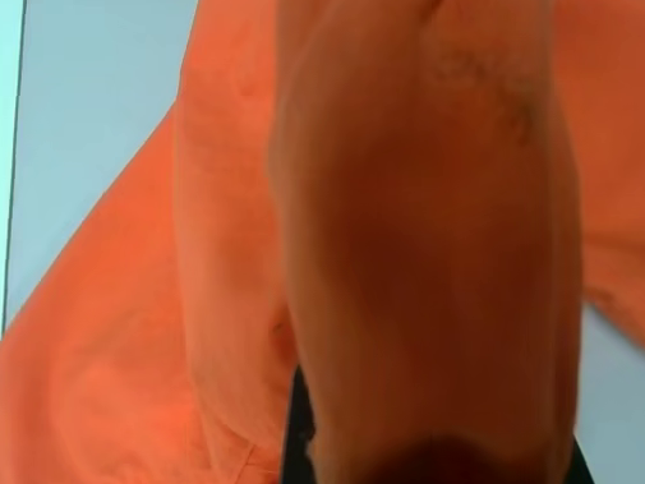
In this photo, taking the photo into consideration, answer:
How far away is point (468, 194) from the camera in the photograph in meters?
0.07

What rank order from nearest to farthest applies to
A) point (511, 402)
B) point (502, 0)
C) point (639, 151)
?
point (511, 402) < point (502, 0) < point (639, 151)

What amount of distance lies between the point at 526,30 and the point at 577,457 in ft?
0.24

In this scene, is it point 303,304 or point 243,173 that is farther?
point 243,173

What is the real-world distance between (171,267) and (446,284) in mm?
124

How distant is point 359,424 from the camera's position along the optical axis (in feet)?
0.22

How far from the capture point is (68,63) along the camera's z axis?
25.0 cm

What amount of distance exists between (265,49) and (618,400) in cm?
16.0

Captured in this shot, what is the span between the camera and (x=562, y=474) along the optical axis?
0.216 feet

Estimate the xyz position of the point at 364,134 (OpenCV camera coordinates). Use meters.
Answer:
(0.007, -0.017, 0.078)

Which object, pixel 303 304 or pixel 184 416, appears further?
pixel 184 416

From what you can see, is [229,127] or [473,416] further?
[229,127]

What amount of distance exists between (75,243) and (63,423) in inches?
2.53

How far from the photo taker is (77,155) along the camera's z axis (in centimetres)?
23.5

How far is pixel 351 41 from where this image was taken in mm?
84

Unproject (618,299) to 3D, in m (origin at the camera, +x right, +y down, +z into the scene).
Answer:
(0.081, 0.016, 0.132)

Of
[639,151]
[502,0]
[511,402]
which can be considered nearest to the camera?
[511,402]

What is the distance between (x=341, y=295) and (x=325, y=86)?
0.04 meters

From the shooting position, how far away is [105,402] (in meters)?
0.17

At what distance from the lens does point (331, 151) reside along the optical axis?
0.260 ft

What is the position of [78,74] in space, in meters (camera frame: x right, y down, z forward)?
(-0.118, -0.082, 0.247)

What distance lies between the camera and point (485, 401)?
63 mm

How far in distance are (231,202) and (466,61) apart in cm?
8.2
